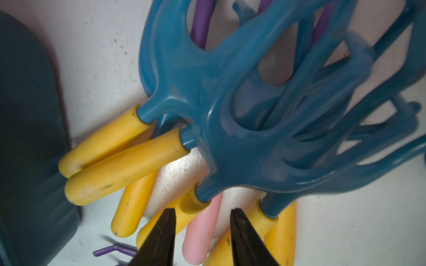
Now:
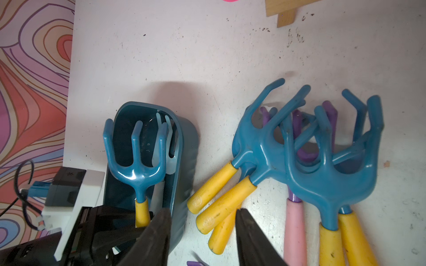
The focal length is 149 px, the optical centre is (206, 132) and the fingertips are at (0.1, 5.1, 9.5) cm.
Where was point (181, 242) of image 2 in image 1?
[82, 228]
